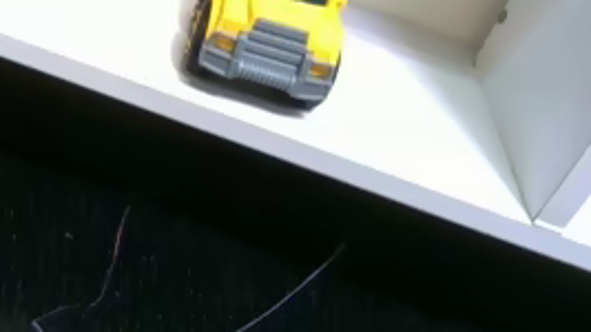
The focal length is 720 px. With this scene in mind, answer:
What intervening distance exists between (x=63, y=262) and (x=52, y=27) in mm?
110

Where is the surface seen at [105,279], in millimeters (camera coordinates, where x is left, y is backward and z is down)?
(89, -329, 54)

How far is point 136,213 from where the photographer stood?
0.378m

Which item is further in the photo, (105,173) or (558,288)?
(558,288)

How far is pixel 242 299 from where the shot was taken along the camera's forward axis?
35.7 centimetres

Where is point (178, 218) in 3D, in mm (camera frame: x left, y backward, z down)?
(64, -389, 28)

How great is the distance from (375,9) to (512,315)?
0.659 feet

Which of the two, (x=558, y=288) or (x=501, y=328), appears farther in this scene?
(x=558, y=288)

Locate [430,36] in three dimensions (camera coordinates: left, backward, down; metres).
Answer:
(-0.080, -0.482, -0.081)

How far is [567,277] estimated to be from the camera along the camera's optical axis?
1.622 feet

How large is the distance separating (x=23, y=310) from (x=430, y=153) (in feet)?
0.638

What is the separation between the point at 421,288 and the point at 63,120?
0.749ft

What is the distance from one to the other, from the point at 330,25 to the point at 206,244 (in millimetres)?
138

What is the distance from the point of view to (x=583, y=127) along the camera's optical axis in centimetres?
32.3

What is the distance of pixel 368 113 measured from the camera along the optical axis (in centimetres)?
35.7

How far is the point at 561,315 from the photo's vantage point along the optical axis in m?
0.455

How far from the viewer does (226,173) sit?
441mm

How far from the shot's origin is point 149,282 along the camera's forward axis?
0.341 m

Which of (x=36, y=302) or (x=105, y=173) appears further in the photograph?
(x=105, y=173)

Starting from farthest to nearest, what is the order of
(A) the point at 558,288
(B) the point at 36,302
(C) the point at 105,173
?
(A) the point at 558,288
(C) the point at 105,173
(B) the point at 36,302

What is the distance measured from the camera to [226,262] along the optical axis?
375mm

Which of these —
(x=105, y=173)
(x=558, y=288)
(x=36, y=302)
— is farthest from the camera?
(x=558, y=288)

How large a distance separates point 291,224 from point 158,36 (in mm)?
141
